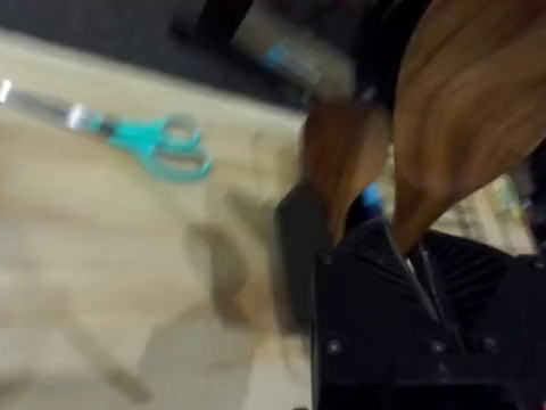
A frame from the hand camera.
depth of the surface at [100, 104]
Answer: That's 44.4 cm.
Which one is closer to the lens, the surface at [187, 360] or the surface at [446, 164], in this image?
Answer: It's the surface at [446, 164].
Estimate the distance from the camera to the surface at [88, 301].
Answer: Somewhere near 36.2 cm.
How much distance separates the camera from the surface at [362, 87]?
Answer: It's about 242.6 cm away.
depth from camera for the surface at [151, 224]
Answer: About 41.9 cm.
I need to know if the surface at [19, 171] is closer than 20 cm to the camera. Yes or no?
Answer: no
